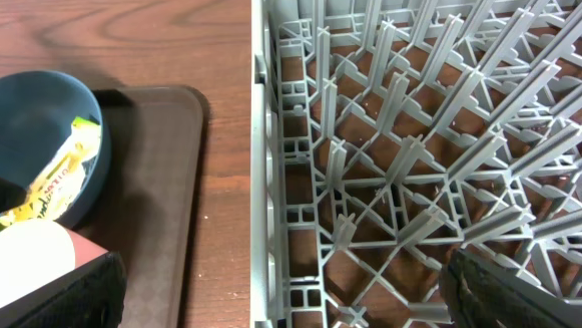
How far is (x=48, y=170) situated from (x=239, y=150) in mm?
191

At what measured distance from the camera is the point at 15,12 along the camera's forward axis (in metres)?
0.445

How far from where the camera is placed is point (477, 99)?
323mm

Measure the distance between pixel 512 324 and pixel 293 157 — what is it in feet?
0.789

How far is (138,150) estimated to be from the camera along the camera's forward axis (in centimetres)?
33.8

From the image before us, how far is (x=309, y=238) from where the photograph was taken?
0.288 meters

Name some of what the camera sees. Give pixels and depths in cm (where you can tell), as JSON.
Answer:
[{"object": "pinkish cup", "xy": [21, 272], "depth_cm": 20.8}, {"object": "grey dishwasher rack", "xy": [413, 131]}]

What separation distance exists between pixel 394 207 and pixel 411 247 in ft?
0.114

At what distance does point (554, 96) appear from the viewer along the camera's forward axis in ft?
1.044

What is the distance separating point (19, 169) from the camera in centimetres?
33.6

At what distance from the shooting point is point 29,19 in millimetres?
437

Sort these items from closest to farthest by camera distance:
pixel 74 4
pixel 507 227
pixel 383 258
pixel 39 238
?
1. pixel 39 238
2. pixel 507 227
3. pixel 383 258
4. pixel 74 4

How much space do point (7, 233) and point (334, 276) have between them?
0.808 feet

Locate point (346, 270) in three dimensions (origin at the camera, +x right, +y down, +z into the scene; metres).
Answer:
(0.046, 0.090, 0.277)

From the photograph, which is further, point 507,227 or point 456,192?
point 456,192

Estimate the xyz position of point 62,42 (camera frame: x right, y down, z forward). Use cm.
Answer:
(-30.3, -16.1, 41.3)

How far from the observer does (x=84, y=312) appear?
0.243ft
